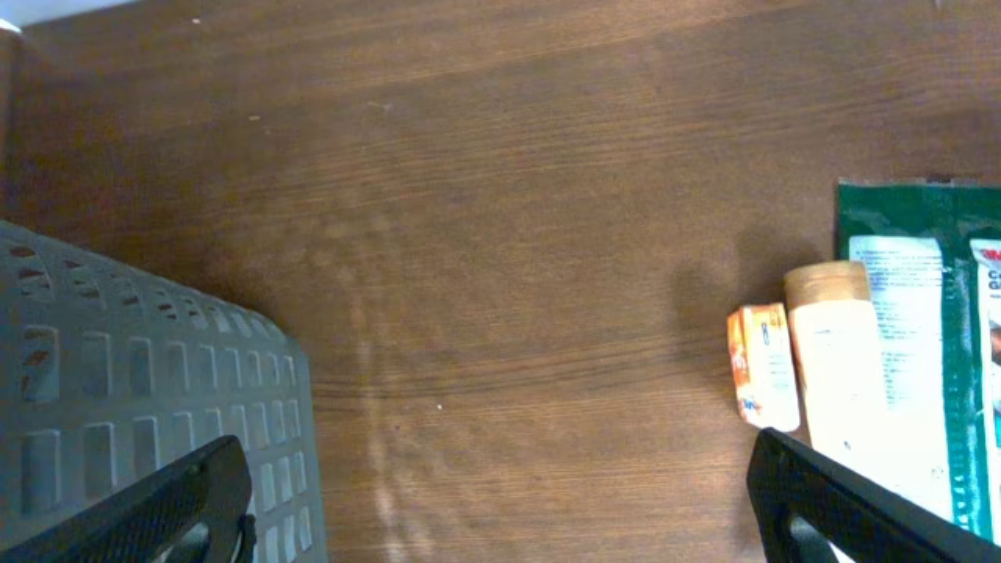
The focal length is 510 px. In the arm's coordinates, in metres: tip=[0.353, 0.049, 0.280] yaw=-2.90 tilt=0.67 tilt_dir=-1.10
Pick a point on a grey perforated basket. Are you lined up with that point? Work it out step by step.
Grey perforated basket: pixel (147, 368)
Going straight down, the gripper lands at: (568, 402)
Offset right in the image ≈ -0.175 m
Offset up in the image ≈ 0.018 m
Image right, in the arm's axes = (cos(yaw), sin(yaw)) = (cos(-2.90), sin(-2.90)) = (-0.971, -0.239)
Image up, in the arm's axes = (-sin(yaw), cos(yaw)) = (0.239, -0.971)
Move = offset right * image right + offset up * image up = -0.175 * (-0.971, -0.239) + 0.018 * (0.239, -0.971) = (0.174, 0.024) m
New position = tip + move = (0.353, 0.049) + (0.174, 0.024) = (0.527, 0.073) m
Length of the move = sqrt(0.174^2 + 0.024^2) = 0.176 m
Lined up (within 0.02 m)? 0.176 >= 0.02, so no
